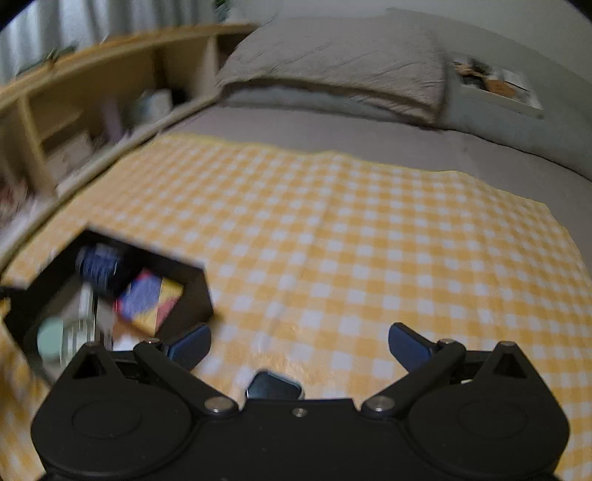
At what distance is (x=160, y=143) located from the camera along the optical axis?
0.587 m

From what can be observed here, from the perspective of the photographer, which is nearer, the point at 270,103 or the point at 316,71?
the point at 316,71

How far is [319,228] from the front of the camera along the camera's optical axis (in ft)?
1.259

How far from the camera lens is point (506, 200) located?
1.400 feet

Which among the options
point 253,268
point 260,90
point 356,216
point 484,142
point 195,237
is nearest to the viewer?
point 253,268

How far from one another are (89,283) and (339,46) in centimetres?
84.7

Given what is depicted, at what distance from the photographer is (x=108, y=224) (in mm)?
377

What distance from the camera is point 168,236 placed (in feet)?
1.201

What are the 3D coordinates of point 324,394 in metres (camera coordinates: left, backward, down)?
(-0.019, -0.217, 0.121)

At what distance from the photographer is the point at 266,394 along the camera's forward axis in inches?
8.31

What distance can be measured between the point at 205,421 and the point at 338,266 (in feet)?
0.954

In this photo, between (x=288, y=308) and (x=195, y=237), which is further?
(x=195, y=237)

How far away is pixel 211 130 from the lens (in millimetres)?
659

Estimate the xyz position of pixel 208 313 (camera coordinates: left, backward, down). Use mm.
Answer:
(98, -271, 60)

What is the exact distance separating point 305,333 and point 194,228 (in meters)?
0.232

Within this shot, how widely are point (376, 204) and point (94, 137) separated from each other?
2.541 feet

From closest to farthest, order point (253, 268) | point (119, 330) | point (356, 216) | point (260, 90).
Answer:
point (119, 330) → point (253, 268) → point (356, 216) → point (260, 90)

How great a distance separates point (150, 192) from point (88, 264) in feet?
0.776

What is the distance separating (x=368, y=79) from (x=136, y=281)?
2.503 ft

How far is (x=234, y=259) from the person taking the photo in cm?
34.4

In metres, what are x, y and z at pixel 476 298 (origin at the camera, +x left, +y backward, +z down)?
(-0.207, -0.278, 0.050)

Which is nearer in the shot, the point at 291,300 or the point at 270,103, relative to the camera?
the point at 291,300

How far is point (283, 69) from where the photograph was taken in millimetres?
698
